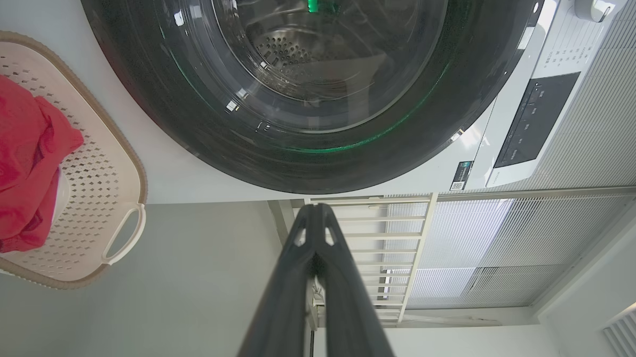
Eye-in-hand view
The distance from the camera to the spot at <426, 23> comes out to 30.4 centimetres.
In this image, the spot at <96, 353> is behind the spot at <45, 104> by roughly 16.5 centimetres.
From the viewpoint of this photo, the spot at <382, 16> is 32.2 centimetres away.
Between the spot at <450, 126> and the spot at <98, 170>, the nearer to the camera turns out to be the spot at <450, 126>.
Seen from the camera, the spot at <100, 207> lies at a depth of 43.5 centimetres.
